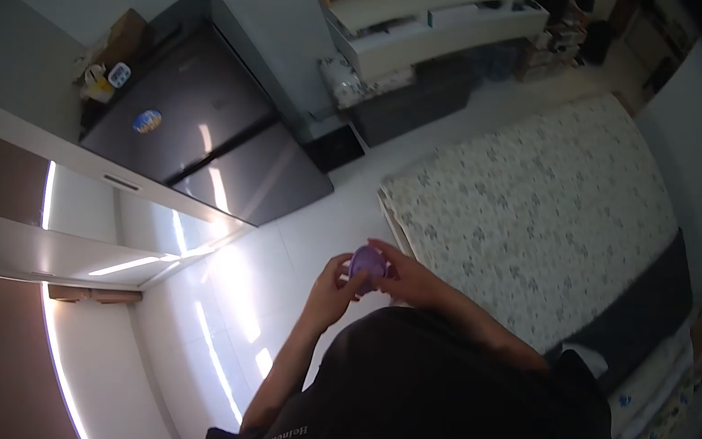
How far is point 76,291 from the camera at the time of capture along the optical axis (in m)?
1.069

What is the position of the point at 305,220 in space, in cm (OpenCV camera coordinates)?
(-26.9, 0.2, 162.7)

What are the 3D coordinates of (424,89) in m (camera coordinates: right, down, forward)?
(0.423, -0.735, 1.411)

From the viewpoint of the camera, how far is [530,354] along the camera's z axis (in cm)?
34.8

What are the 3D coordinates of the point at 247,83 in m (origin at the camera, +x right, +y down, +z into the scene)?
(-0.300, -0.416, 0.722)

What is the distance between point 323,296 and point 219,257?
1431mm

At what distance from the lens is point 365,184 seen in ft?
5.343

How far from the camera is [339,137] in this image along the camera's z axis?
1615 millimetres

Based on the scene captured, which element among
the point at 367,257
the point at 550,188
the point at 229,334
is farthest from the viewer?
the point at 229,334

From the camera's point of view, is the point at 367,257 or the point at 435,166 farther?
the point at 435,166

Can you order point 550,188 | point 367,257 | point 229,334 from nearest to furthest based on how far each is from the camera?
point 367,257 → point 550,188 → point 229,334

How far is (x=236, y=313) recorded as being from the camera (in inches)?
60.23

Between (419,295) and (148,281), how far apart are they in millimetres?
1860

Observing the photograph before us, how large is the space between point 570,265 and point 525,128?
56.8 cm

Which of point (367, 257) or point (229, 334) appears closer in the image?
point (367, 257)

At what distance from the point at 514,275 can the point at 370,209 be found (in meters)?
0.934

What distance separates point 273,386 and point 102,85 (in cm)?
85.0

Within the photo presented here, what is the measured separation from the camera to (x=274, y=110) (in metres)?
0.863

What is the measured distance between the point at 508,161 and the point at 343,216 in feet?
3.177

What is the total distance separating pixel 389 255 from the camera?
467mm

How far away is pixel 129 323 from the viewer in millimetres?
1521

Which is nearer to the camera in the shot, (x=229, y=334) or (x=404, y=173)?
(x=404, y=173)

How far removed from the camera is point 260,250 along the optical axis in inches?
62.51
